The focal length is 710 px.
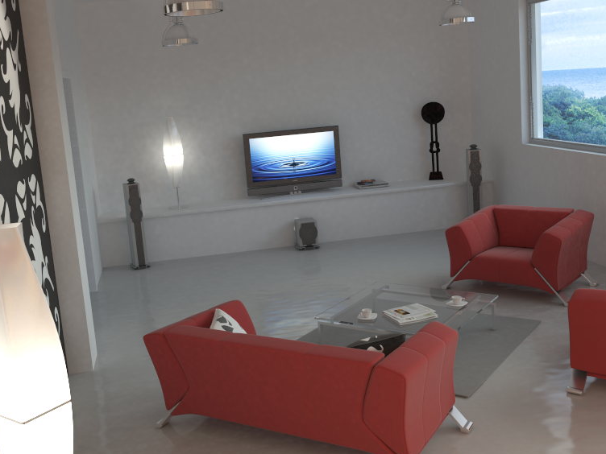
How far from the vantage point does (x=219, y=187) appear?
1014 centimetres

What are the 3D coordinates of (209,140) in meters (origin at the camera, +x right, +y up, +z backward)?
(-1.32, 1.22, -9.99)

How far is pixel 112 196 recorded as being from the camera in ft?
32.4

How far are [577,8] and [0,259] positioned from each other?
23.8 ft

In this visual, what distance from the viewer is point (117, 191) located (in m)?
9.87

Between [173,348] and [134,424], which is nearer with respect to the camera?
[173,348]

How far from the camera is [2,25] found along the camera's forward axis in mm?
4615

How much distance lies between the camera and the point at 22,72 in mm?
5160

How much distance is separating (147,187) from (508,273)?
17.1 feet

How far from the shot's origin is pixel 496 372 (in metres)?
5.39

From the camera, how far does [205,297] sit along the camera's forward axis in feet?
25.4

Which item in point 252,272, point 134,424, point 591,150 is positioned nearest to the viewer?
point 134,424

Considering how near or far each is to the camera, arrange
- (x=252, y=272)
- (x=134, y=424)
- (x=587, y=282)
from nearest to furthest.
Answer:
(x=134, y=424)
(x=587, y=282)
(x=252, y=272)

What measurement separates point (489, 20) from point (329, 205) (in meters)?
3.31

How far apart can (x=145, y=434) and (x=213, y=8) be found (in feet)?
9.18

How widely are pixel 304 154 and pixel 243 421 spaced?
603cm

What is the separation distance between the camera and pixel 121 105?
381 inches

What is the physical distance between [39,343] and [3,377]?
0.18 metres

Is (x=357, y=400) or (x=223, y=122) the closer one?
(x=357, y=400)

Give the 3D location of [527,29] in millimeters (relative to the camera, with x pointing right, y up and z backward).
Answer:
(2799, 2474, -9015)

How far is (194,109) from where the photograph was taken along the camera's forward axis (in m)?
9.87

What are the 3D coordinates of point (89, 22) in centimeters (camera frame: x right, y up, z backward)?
(-288, 276, -938)

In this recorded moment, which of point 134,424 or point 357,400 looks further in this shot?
point 134,424
